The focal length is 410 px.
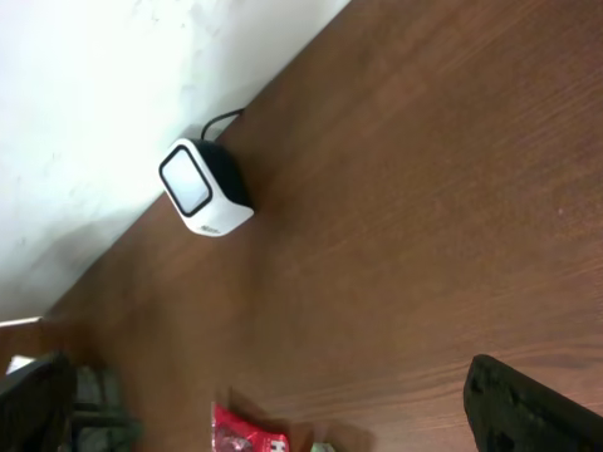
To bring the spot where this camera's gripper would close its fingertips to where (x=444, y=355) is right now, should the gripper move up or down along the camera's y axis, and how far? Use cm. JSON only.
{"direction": "down", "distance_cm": 8.9}

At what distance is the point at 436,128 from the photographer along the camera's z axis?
0.404m

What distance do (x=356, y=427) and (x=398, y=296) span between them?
0.520 feet

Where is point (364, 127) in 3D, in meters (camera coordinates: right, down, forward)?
(0.069, -0.108, 0.454)

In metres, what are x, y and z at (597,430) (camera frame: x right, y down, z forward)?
(0.044, 0.031, 0.065)

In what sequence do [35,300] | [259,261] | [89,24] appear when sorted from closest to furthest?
[89,24]
[259,261]
[35,300]

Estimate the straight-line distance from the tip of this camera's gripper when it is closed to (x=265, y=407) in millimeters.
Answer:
497

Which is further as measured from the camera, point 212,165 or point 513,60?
point 212,165

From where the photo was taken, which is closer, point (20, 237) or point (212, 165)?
point (212, 165)

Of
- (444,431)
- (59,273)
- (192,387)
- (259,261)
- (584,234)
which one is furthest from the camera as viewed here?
(59,273)

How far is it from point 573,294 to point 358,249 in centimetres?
19.5

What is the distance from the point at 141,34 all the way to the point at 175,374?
529mm

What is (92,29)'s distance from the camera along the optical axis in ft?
1.200

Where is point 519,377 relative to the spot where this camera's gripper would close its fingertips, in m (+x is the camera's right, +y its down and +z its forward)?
(0.050, -0.005, -0.012)

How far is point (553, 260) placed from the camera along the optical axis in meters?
0.345

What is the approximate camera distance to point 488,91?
1.233 feet

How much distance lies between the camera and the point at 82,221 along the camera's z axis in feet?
2.279

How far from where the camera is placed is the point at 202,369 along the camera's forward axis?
2.063ft

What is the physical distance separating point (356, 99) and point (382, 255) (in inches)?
6.90

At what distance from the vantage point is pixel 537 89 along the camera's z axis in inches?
13.89

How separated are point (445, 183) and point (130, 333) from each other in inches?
25.71

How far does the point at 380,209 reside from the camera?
1.446ft

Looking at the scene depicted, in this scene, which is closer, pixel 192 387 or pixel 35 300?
pixel 192 387

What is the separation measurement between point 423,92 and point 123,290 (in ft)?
2.172

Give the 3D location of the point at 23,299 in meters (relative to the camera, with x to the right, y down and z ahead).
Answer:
(-0.676, 0.179, 0.933)

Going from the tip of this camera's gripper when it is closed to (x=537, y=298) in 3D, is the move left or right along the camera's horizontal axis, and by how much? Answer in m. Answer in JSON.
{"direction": "right", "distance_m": 0.202}

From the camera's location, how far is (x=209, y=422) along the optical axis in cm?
61.8
